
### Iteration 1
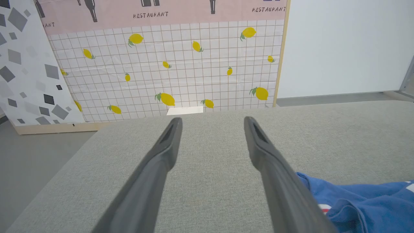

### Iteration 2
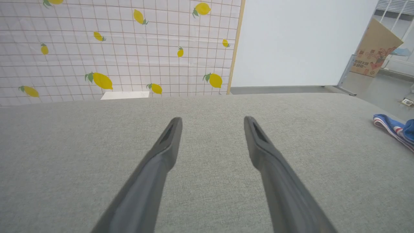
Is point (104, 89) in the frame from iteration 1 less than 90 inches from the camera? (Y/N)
Y
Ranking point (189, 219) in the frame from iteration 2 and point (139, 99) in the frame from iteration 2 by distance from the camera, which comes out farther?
Point (139, 99) in the frame from iteration 2
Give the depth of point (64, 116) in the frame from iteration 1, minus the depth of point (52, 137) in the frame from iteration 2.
29 inches
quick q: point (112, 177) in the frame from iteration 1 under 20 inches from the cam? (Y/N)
Y
